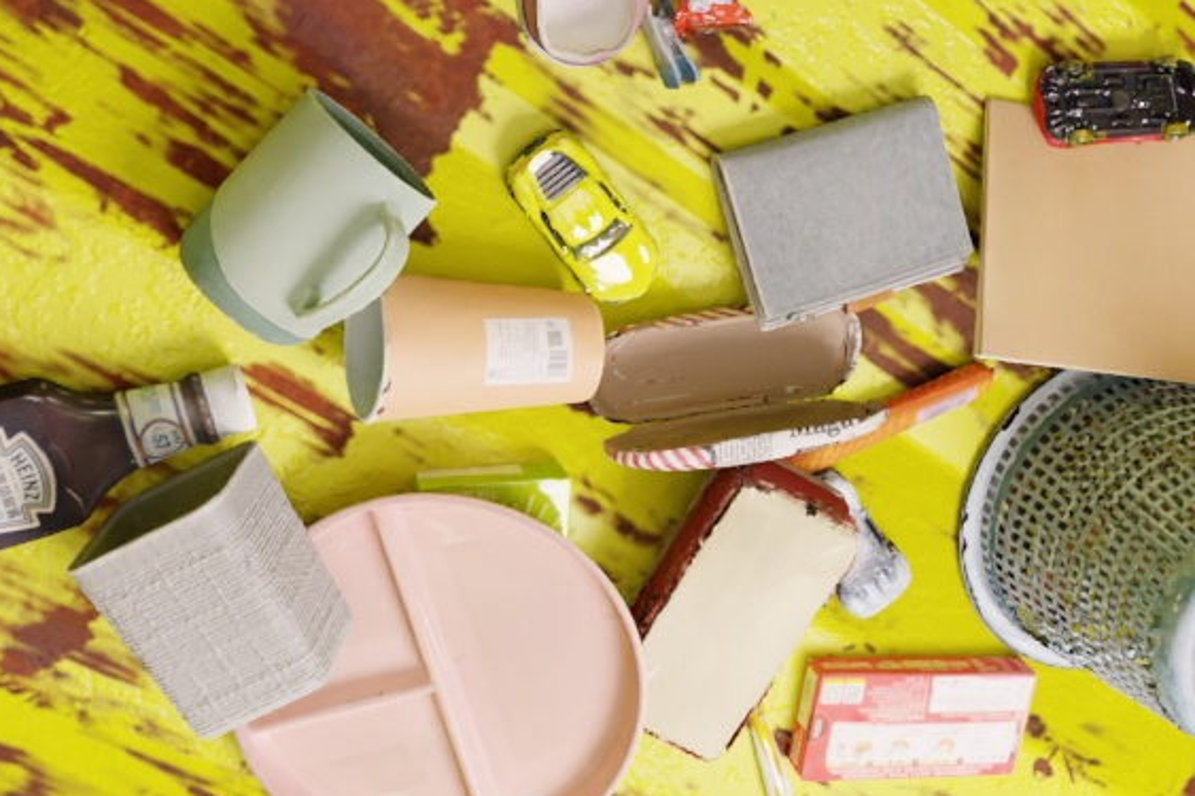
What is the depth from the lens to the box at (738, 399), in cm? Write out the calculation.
Edges: (591, 405), (858, 360)
Physical size parallel to the image plane ≈ 14.9 cm
Size in pixels = sqrt((858 - 591)^2 + (405 - 360)^2) = 271 px
Focal length ≈ 1950 px
Depth = focal length * physical size / size in pixels = 1950 * 14.9 / 271 = 107.2 cm
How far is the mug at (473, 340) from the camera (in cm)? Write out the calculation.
Edges: (345, 354), (605, 330)
Physical size parallel to the image plane ≈ 13.7 cm
Size in pixels = sqrt((605 - 345)^2 + (354 - 330)^2) = 261 px
Depth = focal length * physical size / size in pixels = 1950 * 13.7 / 261 = 102.4 cm
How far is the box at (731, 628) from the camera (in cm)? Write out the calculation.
Edges: (810, 475), (647, 732)
Physical size parallel to the image plane ≈ 17.3 cm
Size in pixels = sqrt((810 - 647)^2 + (732 - 475)^2) = 304 px
Depth = focal length * physical size / size in pixels = 1950 * 17.3 / 304 = 111.0 cm
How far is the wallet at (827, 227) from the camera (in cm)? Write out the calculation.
Edges: (733, 245), (957, 180)
Physical size parallel to the image plane ≈ 12.9 cm
Size in pixels = sqrt((957 - 733)^2 + (245 - 180)^2) = 233 px
Depth = focal length * physical size / size in pixels = 1950 * 12.9 / 233 = 108.0 cm
